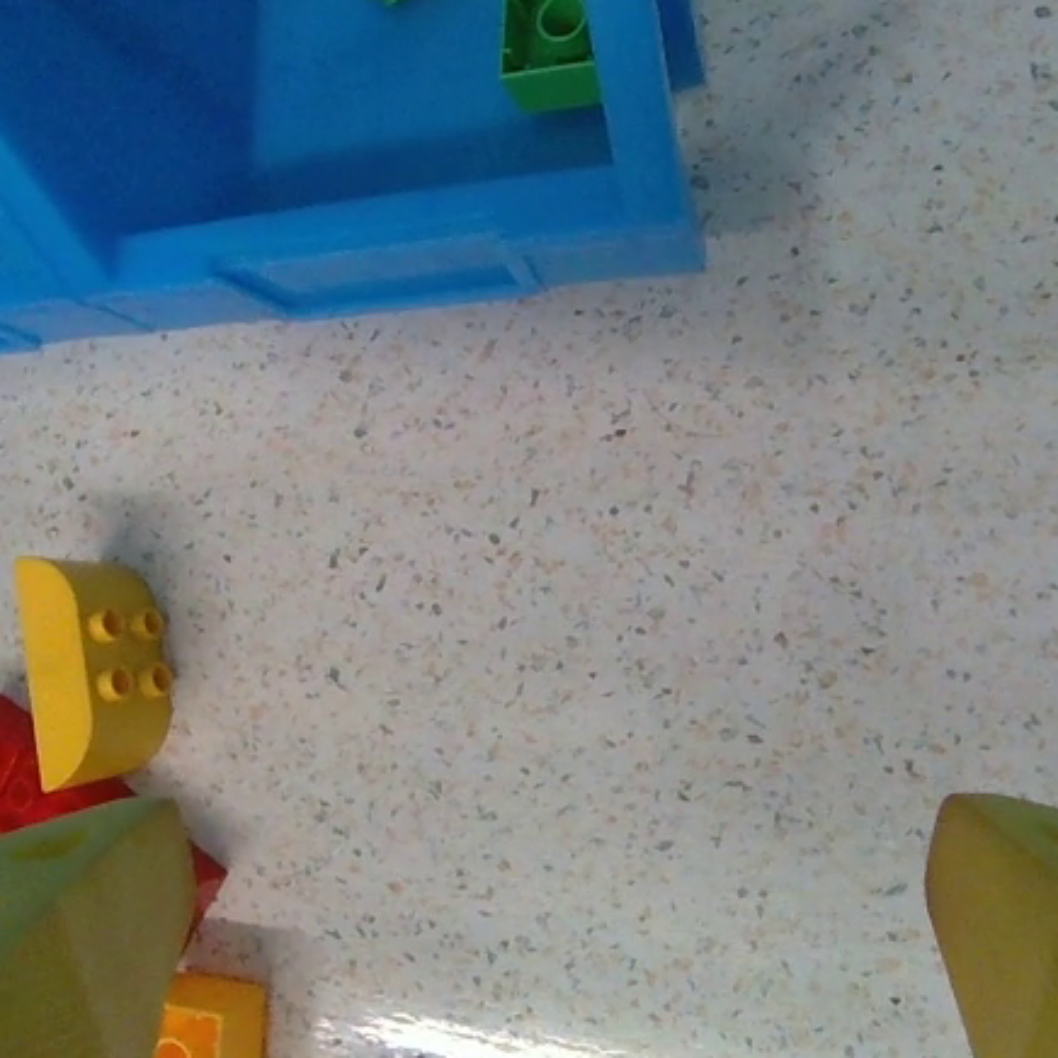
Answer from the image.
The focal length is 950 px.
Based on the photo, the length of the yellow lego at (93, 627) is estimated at 5.9 cm.
